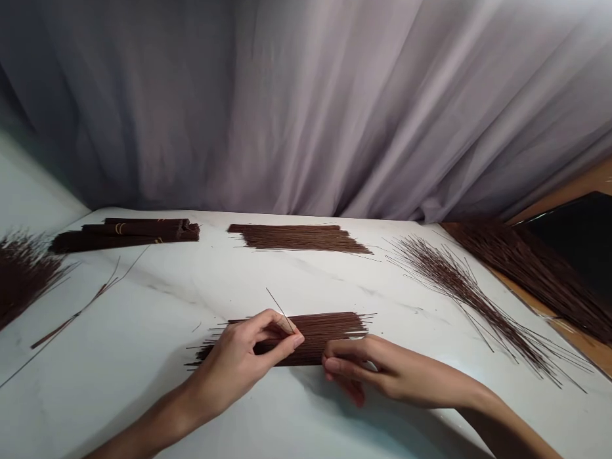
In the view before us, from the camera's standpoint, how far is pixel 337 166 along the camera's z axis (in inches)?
19.25

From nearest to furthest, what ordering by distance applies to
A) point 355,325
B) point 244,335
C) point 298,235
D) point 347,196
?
point 244,335, point 355,325, point 298,235, point 347,196

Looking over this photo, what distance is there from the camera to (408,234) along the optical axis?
1.968ft

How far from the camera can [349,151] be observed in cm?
45.9

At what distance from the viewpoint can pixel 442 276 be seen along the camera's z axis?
0.468 m

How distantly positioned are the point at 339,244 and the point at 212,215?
36.9 cm

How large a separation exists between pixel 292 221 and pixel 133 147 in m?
0.430

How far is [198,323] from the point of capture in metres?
0.307

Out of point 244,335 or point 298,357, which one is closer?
point 244,335

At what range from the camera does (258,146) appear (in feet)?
1.373

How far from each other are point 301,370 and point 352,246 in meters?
0.334

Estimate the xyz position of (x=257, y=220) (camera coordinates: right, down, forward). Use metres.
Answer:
(-0.139, -0.035, 0.570)

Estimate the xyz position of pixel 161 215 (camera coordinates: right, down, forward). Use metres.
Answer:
(-0.416, -0.054, 0.541)

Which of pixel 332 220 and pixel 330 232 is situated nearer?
pixel 330 232

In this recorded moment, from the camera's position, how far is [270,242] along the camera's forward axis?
0.499 meters

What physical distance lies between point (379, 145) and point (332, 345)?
517mm

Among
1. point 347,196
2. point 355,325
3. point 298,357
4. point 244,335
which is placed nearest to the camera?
point 244,335

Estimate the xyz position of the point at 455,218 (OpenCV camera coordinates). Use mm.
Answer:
(414, -43, 636)

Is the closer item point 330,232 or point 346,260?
point 346,260

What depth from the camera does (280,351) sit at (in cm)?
22.4

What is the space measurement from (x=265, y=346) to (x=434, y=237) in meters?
0.548

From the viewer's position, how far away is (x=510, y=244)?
50.2cm

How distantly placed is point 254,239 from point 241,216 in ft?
0.427
